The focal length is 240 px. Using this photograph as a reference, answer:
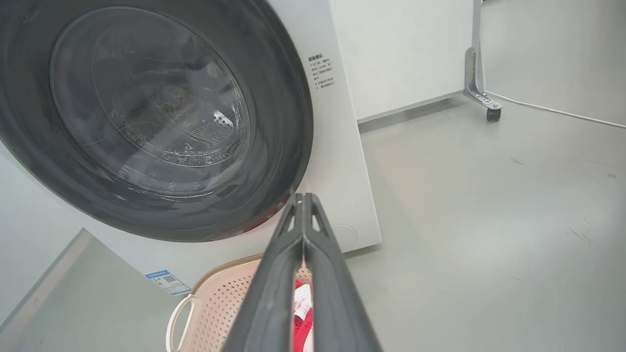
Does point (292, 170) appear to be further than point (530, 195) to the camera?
No

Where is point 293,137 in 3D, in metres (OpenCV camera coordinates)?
(-0.032, -0.093, 0.384)

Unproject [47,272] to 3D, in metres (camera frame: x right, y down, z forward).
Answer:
(-1.099, 0.318, 0.931)

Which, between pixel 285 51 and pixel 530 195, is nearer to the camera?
pixel 285 51

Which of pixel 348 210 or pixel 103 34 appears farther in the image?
pixel 348 210

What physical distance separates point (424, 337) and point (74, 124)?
71.2 centimetres

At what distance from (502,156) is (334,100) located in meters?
0.67

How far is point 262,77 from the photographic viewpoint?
0.34 meters

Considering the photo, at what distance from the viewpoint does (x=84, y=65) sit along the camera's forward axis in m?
0.33

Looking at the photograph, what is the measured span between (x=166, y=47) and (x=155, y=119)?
0.13 m

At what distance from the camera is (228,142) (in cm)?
43.5

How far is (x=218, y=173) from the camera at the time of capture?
44.9 cm

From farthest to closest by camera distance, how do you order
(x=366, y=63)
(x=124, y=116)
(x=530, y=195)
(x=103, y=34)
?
1. (x=366, y=63)
2. (x=530, y=195)
3. (x=124, y=116)
4. (x=103, y=34)

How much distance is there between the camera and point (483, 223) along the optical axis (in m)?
0.58

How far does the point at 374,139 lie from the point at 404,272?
672mm

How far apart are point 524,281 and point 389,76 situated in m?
0.80

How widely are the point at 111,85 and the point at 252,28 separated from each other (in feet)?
0.84

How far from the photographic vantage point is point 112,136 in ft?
1.37

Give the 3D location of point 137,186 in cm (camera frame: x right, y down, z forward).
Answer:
(-34.4, -1.7, 46.1)

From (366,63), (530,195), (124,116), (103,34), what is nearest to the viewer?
(103,34)

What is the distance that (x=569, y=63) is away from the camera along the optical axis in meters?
1.02

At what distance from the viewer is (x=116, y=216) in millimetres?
462

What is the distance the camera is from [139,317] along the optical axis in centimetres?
69.3
